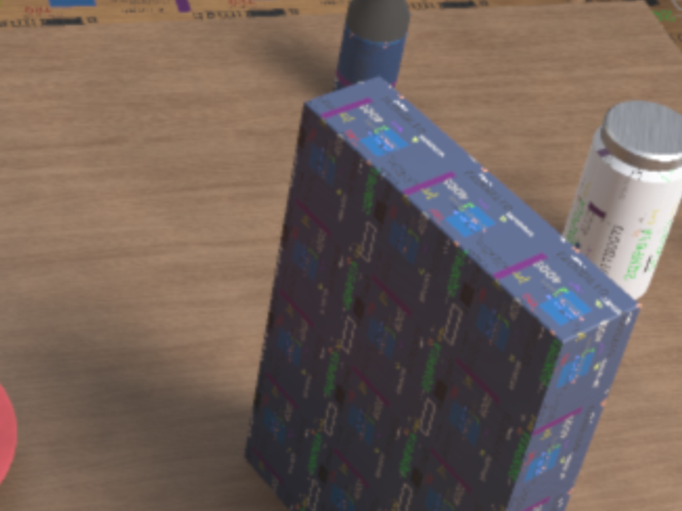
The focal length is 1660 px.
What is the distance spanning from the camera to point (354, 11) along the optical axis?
1343 mm

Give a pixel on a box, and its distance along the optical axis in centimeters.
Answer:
(427,375), 89.8 centimeters

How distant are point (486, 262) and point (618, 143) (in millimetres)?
381

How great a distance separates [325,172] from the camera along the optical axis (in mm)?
913

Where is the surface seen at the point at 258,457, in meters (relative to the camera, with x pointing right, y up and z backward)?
(-0.054, -0.132, -1.087)

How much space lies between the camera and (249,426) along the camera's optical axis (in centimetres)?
108.2

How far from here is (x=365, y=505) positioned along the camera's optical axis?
99.7 centimetres

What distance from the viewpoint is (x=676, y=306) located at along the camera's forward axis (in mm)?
1282

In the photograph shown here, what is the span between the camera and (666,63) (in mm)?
1527

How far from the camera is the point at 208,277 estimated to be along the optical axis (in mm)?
1227

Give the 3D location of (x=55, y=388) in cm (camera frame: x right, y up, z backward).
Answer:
(-19.4, -9.0, -112.4)

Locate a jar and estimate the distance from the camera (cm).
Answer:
(630, 191), 119.3 cm

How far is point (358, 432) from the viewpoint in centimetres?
97.5
